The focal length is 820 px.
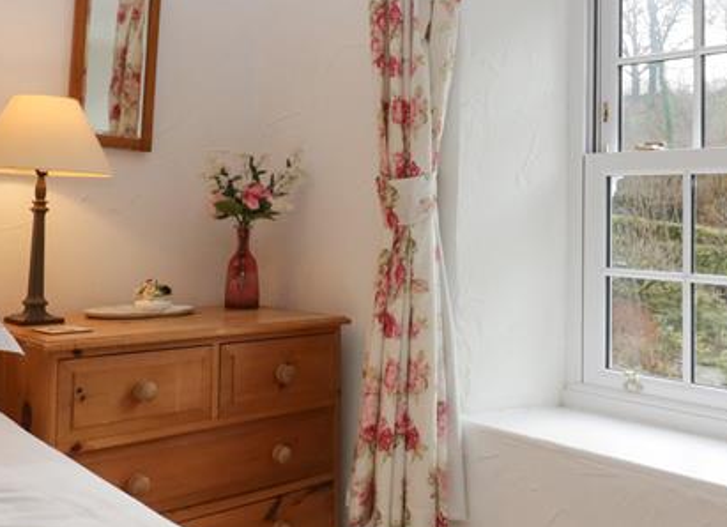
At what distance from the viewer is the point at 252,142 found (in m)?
2.94

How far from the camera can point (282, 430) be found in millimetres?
2418

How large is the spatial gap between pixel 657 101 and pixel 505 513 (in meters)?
1.25

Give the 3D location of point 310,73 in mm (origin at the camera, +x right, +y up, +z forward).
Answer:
(-182, 643, 2761)

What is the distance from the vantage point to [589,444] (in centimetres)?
207

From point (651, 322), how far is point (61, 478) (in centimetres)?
172

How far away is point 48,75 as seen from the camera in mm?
2434

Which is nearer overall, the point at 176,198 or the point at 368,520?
the point at 368,520

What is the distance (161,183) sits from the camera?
2.71 metres

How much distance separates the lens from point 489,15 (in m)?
2.38

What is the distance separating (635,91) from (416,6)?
719 millimetres

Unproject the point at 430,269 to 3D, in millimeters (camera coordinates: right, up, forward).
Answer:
(181, -17, 2232)

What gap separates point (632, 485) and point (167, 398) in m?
1.17

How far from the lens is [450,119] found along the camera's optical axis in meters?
2.33

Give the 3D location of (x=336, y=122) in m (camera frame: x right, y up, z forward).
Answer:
(-0.09, 0.46, 2.65)

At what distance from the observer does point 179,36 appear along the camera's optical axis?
2.75 metres

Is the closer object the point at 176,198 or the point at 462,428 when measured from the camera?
the point at 462,428

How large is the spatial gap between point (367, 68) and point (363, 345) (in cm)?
87

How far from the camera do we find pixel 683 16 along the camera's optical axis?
236cm

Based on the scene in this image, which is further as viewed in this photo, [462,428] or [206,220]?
[206,220]

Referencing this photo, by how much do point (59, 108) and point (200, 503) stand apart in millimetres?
1133
